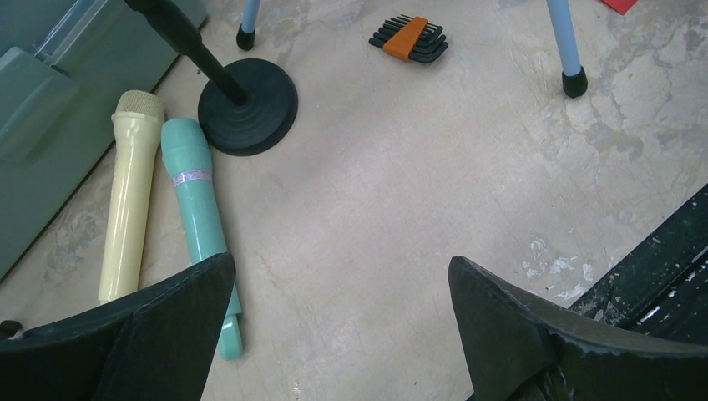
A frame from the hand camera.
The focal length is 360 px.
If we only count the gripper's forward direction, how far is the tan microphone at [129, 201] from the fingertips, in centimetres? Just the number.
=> 15.6
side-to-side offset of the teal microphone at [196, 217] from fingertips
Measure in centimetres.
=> left 14.4
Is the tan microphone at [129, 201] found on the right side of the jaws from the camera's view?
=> No.
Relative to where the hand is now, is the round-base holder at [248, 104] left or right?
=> left
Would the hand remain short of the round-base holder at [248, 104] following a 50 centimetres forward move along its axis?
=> No.
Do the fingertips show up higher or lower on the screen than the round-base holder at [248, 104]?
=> Lower.
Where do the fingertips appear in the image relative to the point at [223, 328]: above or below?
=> Above.
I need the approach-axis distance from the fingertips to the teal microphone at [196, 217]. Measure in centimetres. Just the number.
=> 13.2
